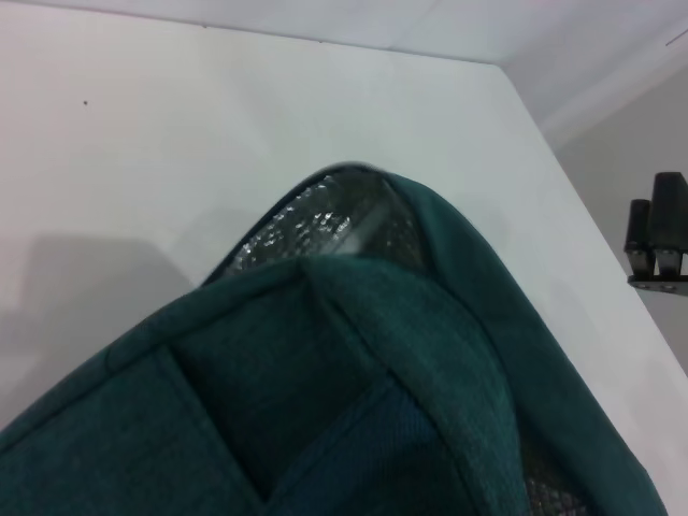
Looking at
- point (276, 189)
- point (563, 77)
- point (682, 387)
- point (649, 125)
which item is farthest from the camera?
point (649, 125)

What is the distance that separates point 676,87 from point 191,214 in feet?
4.49

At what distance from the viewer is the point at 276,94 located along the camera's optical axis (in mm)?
506

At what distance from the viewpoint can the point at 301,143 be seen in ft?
1.64

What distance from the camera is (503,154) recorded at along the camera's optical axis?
2.444 feet

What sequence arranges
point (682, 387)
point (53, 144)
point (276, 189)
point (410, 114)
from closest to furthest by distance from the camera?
1. point (53, 144)
2. point (276, 189)
3. point (410, 114)
4. point (682, 387)

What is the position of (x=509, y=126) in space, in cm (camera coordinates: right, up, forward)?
(20.7, 16.2, 79.1)

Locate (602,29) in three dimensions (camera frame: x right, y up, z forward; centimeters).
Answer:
(35.9, 31.4, 89.5)

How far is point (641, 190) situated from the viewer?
5.052ft

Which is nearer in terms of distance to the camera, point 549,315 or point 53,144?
point 53,144

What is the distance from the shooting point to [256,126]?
1.552 ft

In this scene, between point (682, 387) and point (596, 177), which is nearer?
point (682, 387)

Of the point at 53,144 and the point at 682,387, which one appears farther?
the point at 682,387

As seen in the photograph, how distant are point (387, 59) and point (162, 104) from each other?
0.30 meters

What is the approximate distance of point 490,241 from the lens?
63.2 centimetres

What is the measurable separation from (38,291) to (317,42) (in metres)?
0.36

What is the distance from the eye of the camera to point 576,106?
4.169ft

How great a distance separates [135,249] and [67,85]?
105 mm

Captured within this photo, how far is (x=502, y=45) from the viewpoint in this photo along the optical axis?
78.3 cm

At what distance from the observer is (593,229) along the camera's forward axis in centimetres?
82.8

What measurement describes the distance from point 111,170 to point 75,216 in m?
0.04

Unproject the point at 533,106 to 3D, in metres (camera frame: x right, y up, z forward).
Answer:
(0.334, 0.262, 1.121)
